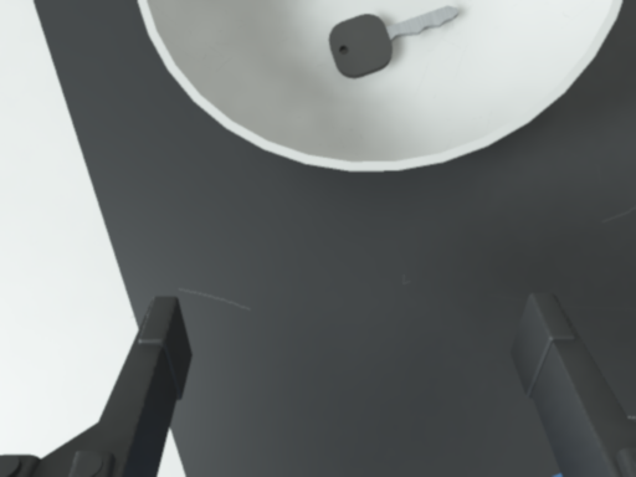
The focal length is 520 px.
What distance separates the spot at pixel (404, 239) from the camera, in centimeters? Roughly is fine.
21cm

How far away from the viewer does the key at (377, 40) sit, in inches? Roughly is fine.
8in

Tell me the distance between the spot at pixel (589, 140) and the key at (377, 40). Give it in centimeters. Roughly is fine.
9cm

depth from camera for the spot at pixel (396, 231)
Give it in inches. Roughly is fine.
8in

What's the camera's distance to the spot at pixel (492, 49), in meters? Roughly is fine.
0.20m

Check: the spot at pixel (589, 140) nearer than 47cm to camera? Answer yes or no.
yes

